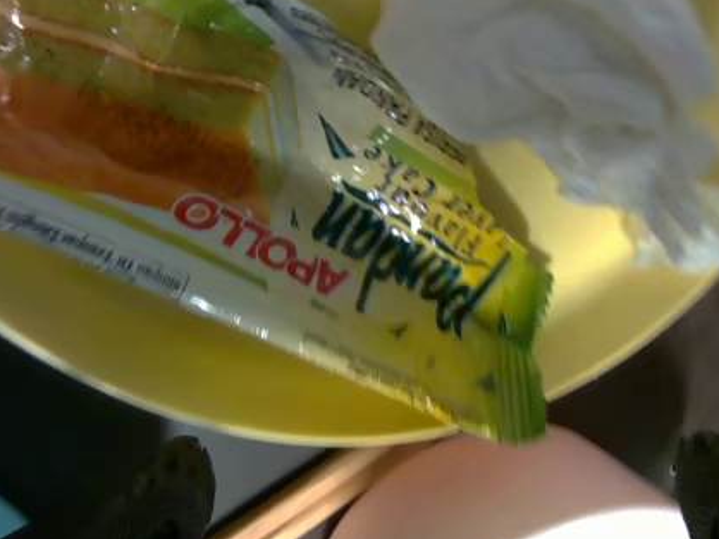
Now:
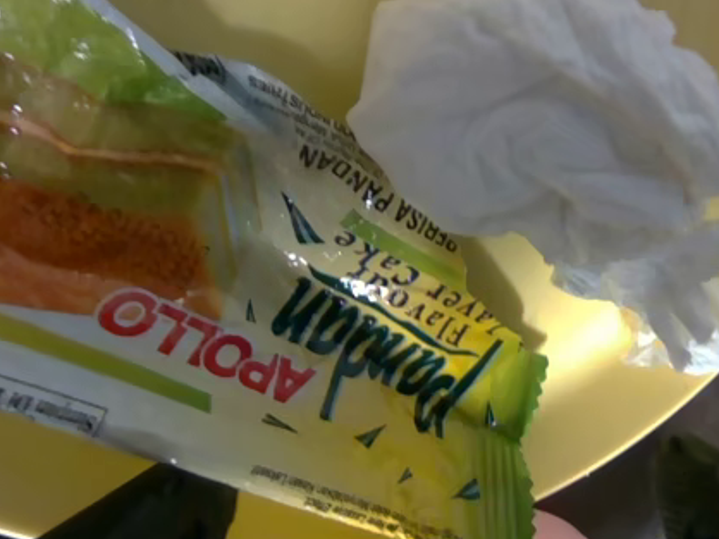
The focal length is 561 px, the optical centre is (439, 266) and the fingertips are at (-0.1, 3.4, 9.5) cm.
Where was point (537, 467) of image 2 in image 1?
[552, 372]
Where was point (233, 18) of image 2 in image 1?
out of view
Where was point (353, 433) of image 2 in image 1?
[384, 324]
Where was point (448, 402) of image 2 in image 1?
[465, 308]
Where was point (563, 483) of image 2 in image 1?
[576, 384]
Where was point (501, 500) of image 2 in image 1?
[515, 393]
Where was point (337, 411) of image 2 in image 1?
[369, 306]
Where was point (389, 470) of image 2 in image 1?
[417, 358]
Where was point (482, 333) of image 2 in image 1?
[492, 244]
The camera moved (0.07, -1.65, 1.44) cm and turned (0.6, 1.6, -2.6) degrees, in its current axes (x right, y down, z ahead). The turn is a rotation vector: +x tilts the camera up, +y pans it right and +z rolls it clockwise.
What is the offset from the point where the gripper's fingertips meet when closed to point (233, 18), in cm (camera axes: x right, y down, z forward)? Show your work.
In image 1: out of view, so can't triangulate
Depth by eye ≈ 7.9 cm
Right of the camera = (x - centre x) · depth / focal length = (233 - 439) · 7.9 / 561 = -2.9 cm
Down from the camera = (y - centre y) · depth / focal length = (18 - 266) · 7.9 / 561 = -3.5 cm
From the fingertips = (right, down, depth) - fingertips = (-2.9, -3.5, 7.9) - (-0.1, 3.4, 9.5) = (-2.8, -6.9, -1.6) cm
Would the fingertips close on that exact spot? no
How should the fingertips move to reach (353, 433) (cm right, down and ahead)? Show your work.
In image 1: (384, 324)
Lens distortion: small
With the camera's turn undone = (384, 324) rotated by (-0.6, -1.6, 2.6) degrees = (365, 327)
Parallax in y = 327 - 433 = -106 px
Pixels from centre = 327 - 266 = 61 px
Depth = (focal length · move down - pixels from centre · move ahead) / parallax = (561 · (-1.65) - 61 · 1.44) / (-106) = (-925.65 - 87.84) / (-106) = -1013.49 / (-106) = 9.6 cm
Right of the camera = (x - centre x) · depth / focal length = (353 - 439) · 9.6 / 561 = -1.5 cm
Down from the camera = (y - centre y) · depth / focal length = (433 - 266) · 9.6 / 561 = 2.9 cm
From the fingertips = (right, down, depth) - fingertips = (-1.5, 2.9, 9.6) - (-0.1, 3.4, 9.5) = (-1.4, -0.5, 0.1) cm
Would the fingertips close on that exact spot? yes
